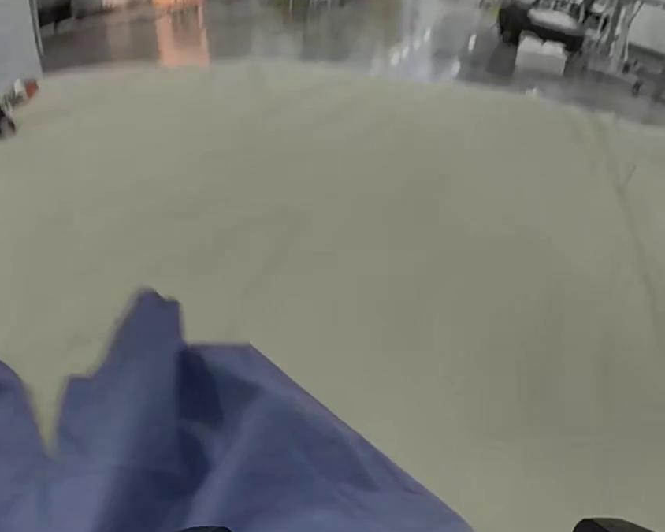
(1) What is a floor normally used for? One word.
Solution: Walking
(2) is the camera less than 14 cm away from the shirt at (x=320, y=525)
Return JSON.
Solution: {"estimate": false}
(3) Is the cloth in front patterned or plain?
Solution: Plain, with creases
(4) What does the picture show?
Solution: A crumpled piece of blue fabric lies on a large greyish-beige surface, with a shiny floor and some equipment in the background.
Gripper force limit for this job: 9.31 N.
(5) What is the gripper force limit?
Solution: 9.31 N
